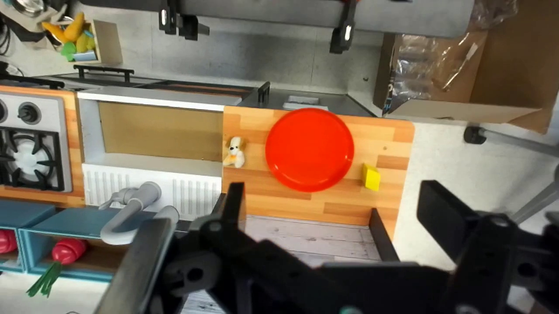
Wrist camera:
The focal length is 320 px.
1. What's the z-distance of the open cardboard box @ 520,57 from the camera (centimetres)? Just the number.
94.2
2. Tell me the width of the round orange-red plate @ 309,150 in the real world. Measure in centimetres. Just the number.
18.4
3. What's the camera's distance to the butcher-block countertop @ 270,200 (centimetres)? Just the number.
73.0
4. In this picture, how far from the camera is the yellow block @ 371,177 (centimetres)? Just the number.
63.2
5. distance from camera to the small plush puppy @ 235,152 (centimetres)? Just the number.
63.7
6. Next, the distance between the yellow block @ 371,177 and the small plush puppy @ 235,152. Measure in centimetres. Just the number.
27.4
